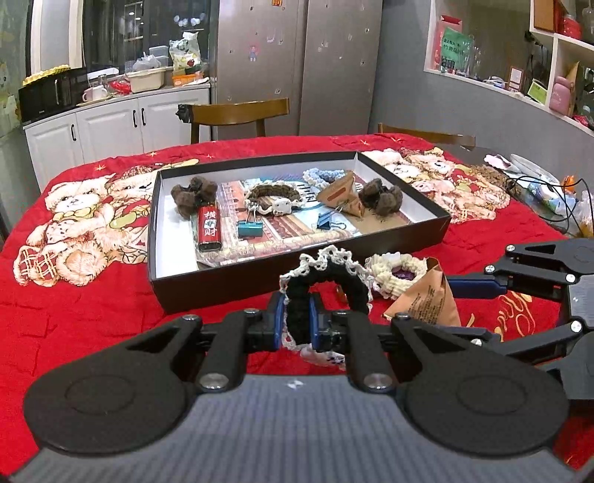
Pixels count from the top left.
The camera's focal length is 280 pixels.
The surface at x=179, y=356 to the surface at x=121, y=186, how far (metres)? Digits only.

0.422

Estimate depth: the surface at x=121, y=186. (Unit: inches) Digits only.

15.2

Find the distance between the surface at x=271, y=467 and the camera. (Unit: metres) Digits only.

0.035

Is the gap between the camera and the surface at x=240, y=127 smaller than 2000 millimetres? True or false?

True.

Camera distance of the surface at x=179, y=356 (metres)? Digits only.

0.071

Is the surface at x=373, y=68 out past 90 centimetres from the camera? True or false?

True.

